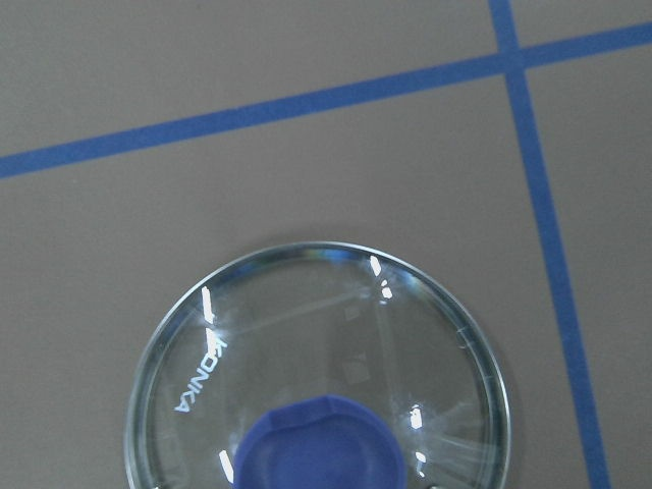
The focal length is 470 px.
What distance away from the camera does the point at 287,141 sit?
0.730 ft

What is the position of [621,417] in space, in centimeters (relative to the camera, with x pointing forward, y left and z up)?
(22.4, -14.1, -8.1)

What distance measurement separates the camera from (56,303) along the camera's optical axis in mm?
220

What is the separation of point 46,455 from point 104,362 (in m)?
0.052

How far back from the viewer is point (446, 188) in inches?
8.80

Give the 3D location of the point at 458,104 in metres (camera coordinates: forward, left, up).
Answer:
(0.224, -0.063, 0.067)

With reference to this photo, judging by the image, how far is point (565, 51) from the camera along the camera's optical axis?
225mm

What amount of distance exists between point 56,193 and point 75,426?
10.9 centimetres

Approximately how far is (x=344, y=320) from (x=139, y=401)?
10.3cm

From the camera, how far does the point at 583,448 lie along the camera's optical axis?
0.733ft

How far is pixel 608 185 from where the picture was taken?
22.5cm

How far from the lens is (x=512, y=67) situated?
22.5 centimetres

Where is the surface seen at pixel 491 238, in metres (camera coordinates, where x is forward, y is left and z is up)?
(0.224, -0.078, 0.004)

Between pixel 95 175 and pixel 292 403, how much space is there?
141mm

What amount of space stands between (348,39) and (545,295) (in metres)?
0.153

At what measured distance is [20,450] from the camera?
0.220 meters

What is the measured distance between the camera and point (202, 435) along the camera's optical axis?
219mm

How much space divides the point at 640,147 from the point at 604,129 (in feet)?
0.063
